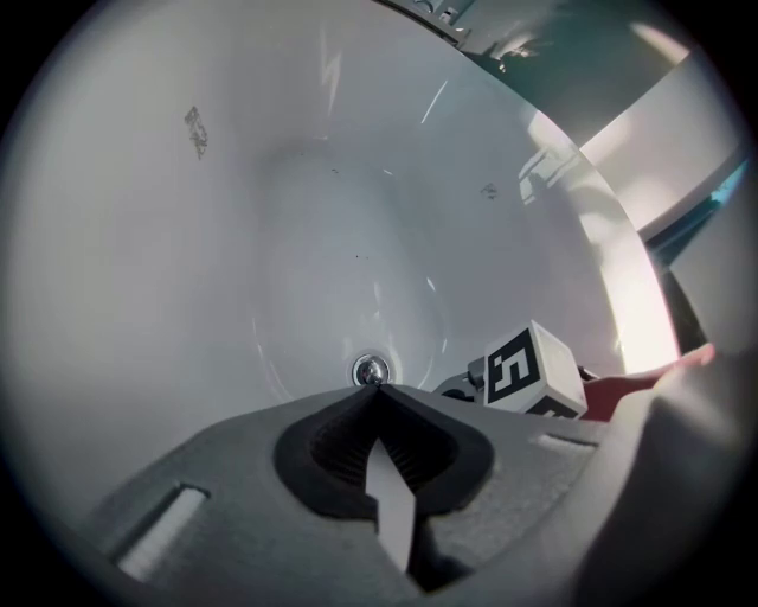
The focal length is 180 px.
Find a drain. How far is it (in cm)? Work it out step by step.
Pixel: (370, 371)
Edge pixels: (351, 370), (387, 368)
Apparent span = √((387 − 351)² + (370 − 368)²) = 36 px
Physical span ≈ 6.4 cm
Depth = focal length × physical span ÷ apparent span = 180 × 6.4 ÷ 36 = 32.0 cm
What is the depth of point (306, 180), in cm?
39.4
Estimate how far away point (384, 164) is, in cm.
51.2
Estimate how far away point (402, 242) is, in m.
0.431
